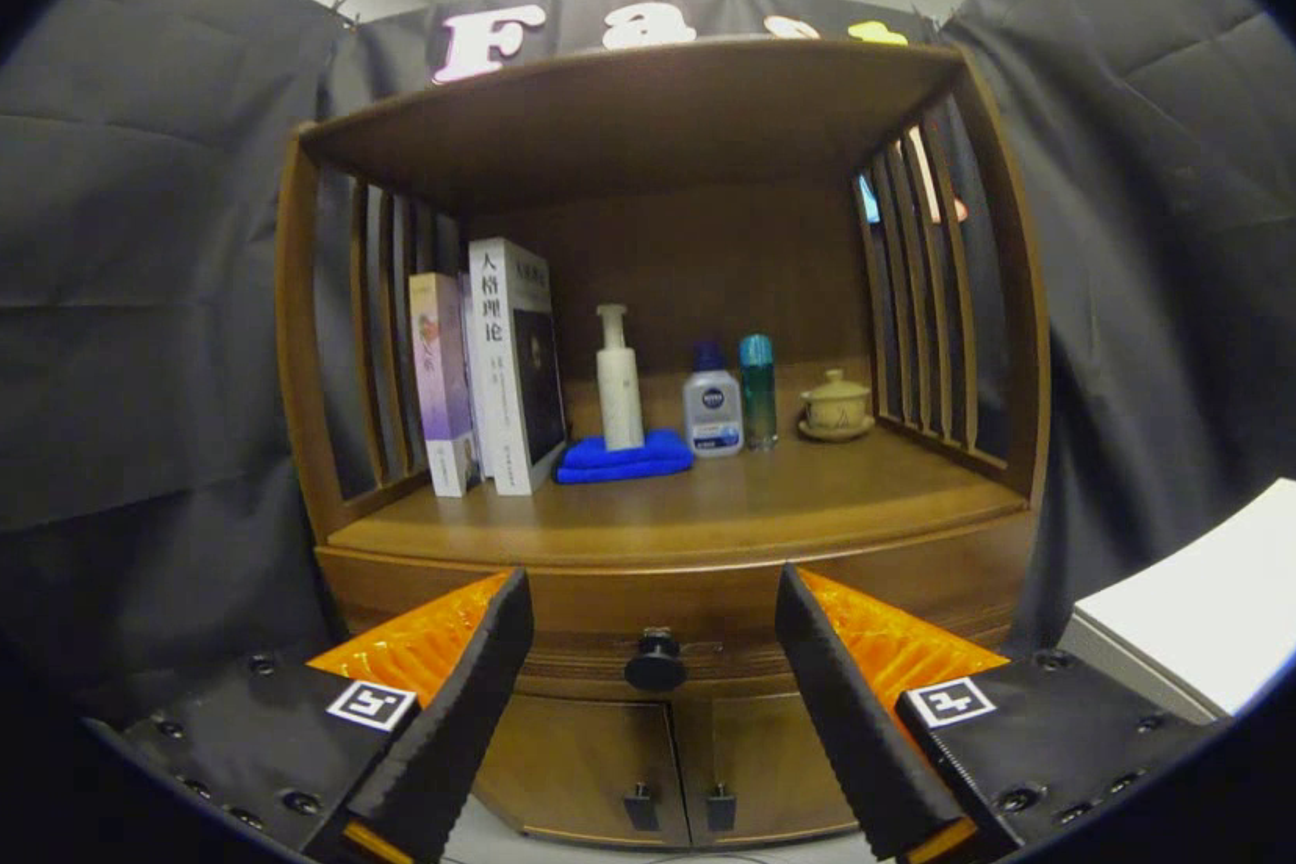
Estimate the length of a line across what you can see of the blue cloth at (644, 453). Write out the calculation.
Physical size: about 12.9 cm
Edges: (559, 464), (690, 448)
Apparent size = sqrt((690 - 559)^2 + (464 - 448)^2) = 132 px
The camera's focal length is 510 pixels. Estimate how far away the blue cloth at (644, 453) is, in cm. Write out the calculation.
Depth = focal length * physical size / apparent size = 510 * 12.9 / 132 = 49.8 cm
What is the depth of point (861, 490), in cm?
38.2
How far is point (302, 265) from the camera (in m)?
0.334
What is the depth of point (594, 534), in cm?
34.9
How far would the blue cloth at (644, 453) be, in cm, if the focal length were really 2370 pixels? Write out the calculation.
Depth = focal length * physical size / apparent size = 2370 * 12.9 / 132 = 231.6 cm
